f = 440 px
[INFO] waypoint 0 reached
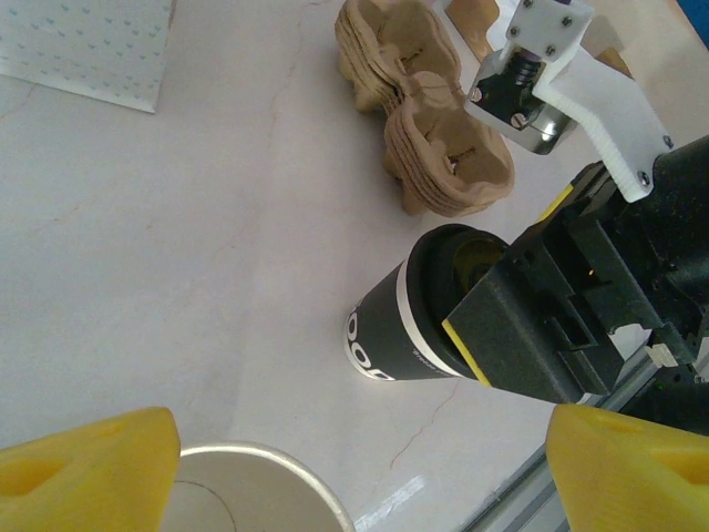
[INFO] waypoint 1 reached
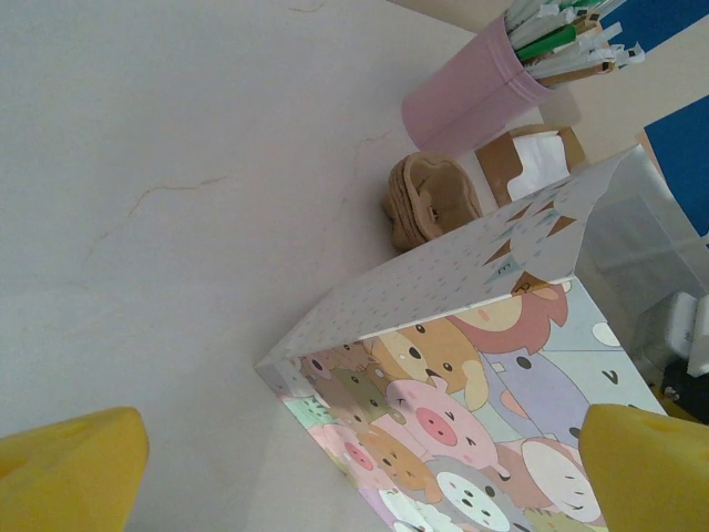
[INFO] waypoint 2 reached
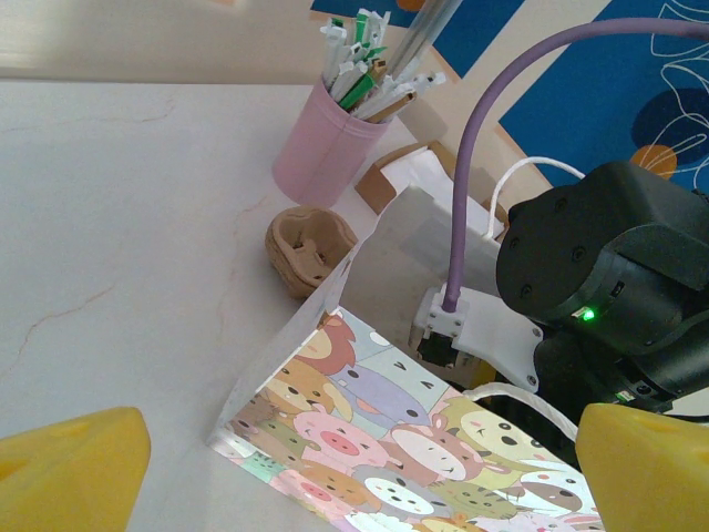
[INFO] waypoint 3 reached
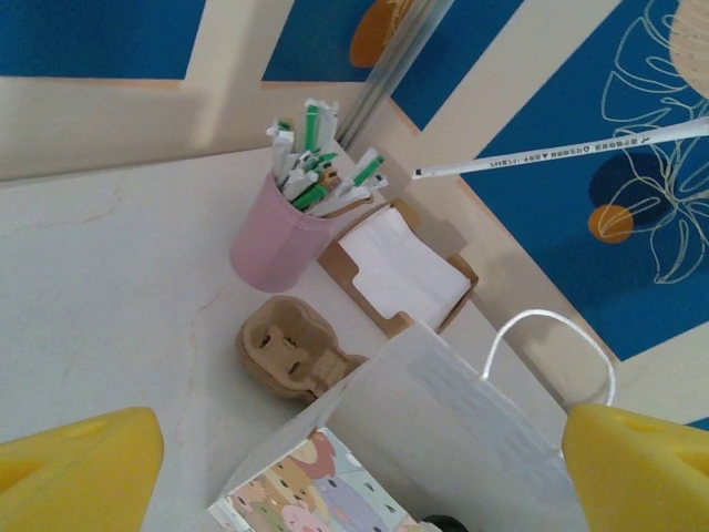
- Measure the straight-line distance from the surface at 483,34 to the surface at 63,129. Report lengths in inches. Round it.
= 24
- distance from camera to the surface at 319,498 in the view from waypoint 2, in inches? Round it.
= 14
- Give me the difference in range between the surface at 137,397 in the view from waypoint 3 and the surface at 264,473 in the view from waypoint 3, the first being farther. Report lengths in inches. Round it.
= 5
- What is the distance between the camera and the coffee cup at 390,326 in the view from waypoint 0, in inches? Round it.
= 10
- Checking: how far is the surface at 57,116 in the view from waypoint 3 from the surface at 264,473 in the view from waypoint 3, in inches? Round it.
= 18
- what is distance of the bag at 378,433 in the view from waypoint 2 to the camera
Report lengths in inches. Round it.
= 10
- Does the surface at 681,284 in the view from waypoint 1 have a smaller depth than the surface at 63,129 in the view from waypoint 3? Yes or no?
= Yes.
